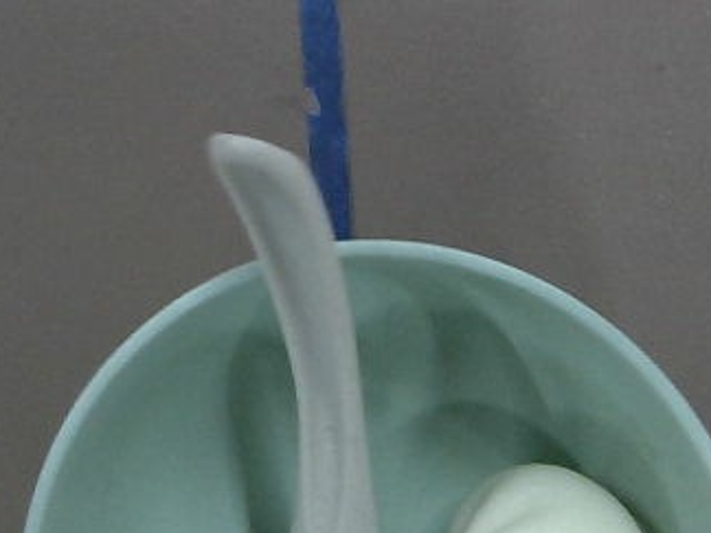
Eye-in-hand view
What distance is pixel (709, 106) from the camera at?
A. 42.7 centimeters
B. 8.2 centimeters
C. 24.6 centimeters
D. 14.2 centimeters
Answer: C. 24.6 centimeters
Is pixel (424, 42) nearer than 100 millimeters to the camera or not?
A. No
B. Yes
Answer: A. No
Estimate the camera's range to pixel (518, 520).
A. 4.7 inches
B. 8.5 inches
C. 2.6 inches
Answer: B. 8.5 inches
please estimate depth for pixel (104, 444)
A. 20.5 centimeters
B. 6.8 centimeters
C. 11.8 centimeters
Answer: A. 20.5 centimeters
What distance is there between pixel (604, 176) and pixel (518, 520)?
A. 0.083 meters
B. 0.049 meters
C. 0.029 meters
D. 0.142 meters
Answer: A. 0.083 meters
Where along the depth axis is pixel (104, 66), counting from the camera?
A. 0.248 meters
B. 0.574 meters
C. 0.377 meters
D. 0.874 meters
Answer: A. 0.248 meters
